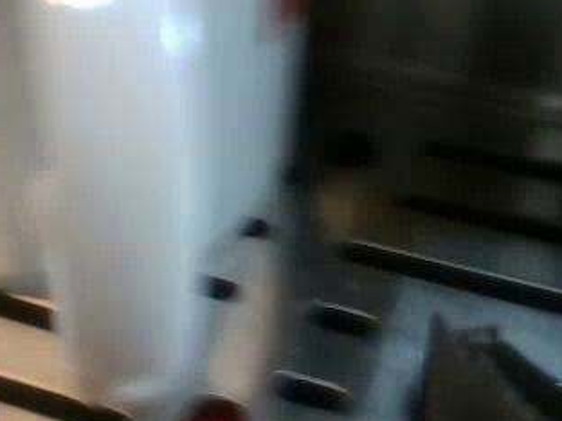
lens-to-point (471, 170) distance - 21.9 cm
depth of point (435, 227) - 20.7 cm
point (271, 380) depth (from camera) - 18.0 cm
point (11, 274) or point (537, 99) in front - Point (11, 274)
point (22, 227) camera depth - 17.7 cm
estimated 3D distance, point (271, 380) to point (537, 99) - 9.6 cm
